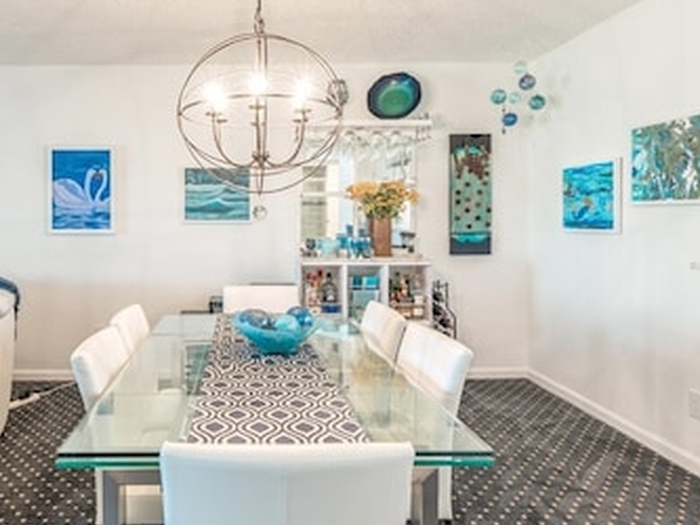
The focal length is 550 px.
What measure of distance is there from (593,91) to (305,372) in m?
2.91

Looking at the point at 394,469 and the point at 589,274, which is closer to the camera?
the point at 394,469

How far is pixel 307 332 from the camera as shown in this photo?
218cm

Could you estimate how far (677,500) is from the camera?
2843 mm

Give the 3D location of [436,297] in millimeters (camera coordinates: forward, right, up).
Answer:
(4477, 599, -251)

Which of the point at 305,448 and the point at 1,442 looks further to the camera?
the point at 1,442

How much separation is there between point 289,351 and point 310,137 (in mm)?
2448

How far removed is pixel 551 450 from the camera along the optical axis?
330 centimetres

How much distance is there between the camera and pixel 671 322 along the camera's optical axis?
3.33m

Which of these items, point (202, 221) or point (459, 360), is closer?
point (459, 360)

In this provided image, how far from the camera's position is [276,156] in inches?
165

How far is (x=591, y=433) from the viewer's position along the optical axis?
3617 mm

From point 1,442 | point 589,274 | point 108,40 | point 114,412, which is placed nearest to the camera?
point 114,412

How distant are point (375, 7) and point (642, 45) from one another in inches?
58.8

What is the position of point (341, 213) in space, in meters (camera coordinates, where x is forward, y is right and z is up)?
(4.39, -0.11, 0.40)

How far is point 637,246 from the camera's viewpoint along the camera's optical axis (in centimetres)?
354

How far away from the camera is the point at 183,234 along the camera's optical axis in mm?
4143

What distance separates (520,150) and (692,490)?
100 inches

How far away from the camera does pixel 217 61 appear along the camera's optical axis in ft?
13.2

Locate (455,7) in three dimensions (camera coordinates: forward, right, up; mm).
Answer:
(3247, 561, 1474)

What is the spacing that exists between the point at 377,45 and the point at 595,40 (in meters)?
1.34

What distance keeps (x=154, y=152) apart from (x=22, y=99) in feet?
3.69

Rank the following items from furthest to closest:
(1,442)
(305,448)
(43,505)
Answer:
(1,442), (43,505), (305,448)
